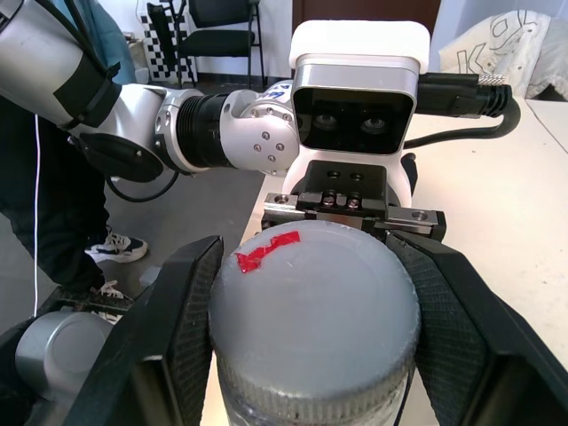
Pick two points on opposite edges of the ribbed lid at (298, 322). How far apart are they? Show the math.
Physical size ≈ 4.5 cm
Endpoints: (210, 322), (419, 322)
Size in pixels = 419 − 210 = 209 px
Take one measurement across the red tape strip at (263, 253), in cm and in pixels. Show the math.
Physical size ≈ 1.7 cm
Endpoints: (239, 264), (299, 238)
Size in pixels = √((299 − 239)² + (264 − 238)²) = 65 px
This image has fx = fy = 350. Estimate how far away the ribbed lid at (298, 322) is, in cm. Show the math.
Depth = focal length × physical size ÷ size in pixels = 350 × 4.5 ÷ 209 = 7.5 cm
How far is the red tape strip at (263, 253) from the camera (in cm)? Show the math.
Depth = focal length × physical size ÷ size in pixels = 350 × 1.7 ÷ 65 = 9.2 cm
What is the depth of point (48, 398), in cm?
31.7
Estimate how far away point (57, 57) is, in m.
0.225
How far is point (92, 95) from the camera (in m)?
0.250
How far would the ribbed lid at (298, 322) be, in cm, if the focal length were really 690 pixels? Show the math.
Depth = focal length × physical size ÷ size in pixels = 690 × 4.5 ÷ 209 = 14.9 cm
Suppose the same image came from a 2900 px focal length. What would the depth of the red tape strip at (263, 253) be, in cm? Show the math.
Depth = focal length × physical size ÷ size in pixels = 2900 × 1.7 ÷ 65 = 75.8 cm
